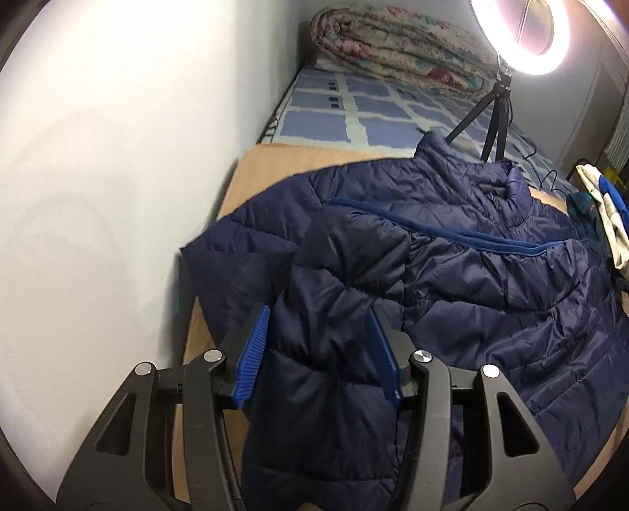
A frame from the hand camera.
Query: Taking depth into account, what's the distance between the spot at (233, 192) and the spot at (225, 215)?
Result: 35mm
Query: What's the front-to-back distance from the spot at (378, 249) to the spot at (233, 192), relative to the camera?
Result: 68mm
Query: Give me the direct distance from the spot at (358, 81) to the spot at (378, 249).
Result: 686mm
